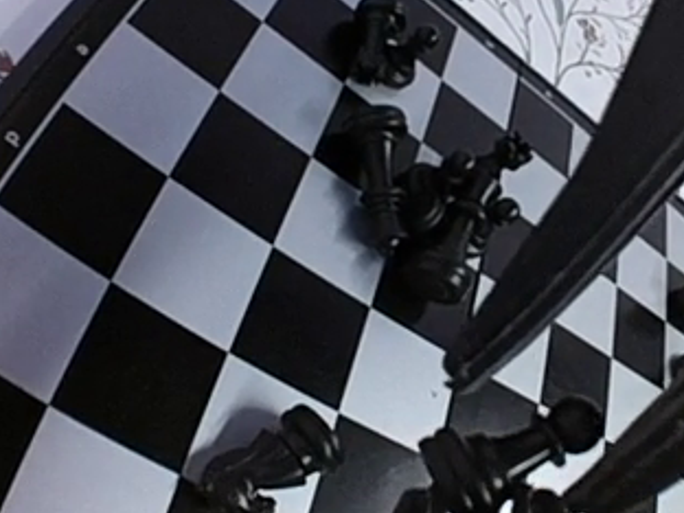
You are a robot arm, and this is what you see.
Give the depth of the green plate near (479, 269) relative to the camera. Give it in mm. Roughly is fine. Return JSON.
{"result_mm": null}
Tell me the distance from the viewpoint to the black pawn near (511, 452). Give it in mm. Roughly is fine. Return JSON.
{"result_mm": 93}
